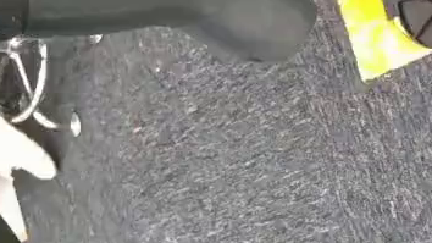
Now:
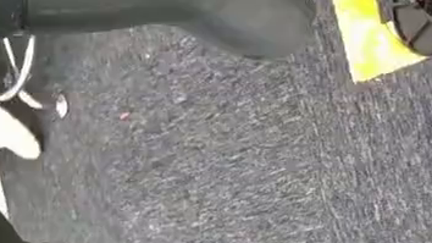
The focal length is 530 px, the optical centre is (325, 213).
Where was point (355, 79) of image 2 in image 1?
[364, 78]
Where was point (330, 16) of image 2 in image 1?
[335, 16]
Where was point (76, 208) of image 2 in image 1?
[93, 224]
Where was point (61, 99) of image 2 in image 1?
[75, 118]
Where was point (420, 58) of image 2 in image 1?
[428, 50]
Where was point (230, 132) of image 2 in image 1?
[241, 139]
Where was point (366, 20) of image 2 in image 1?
[372, 19]
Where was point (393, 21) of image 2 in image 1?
[399, 16]
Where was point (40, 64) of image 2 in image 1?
[53, 84]
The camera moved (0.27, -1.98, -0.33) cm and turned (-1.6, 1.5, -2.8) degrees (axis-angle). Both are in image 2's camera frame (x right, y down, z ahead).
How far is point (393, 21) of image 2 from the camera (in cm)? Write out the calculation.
Match in image 1: (399, 16)
Lens distortion: small
Without the rotation = (399, 16) rotated by (1.6, -1.5, 2.8) degrees = (396, 3)
Shift in y = 3 - 21 = -18 px
Pixels from centre = 3 - 213 = -210 px
Depth = (focal length × move down - pixels from centre × move ahead) / shift = (530 × (-1.98) - (-210) × (-0.33)) / (-18) = (-1049.4 - 69.3) / (-18) = -1118.7 / (-18) = 62.2 cm
